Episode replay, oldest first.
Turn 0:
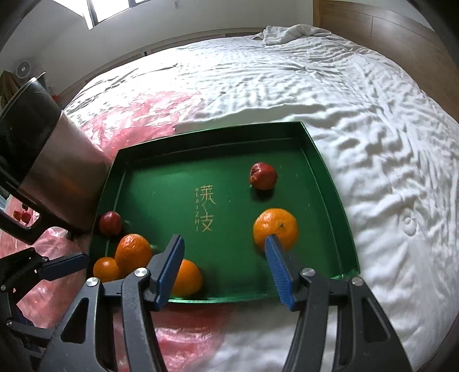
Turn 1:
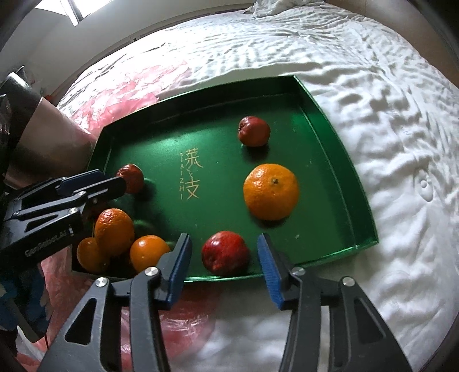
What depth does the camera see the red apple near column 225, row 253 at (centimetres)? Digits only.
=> 11.2
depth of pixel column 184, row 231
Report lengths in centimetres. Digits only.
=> 15.3
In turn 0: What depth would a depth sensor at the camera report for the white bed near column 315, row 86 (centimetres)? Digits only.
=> 33.0
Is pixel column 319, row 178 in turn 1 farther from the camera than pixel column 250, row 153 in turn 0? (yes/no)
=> No.
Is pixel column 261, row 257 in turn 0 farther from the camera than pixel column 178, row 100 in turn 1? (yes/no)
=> No.
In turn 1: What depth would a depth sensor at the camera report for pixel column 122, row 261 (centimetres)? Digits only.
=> 14.7
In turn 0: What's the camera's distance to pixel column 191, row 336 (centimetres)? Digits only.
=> 12.0
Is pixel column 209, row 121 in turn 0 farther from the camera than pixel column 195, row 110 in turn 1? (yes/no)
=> Yes.
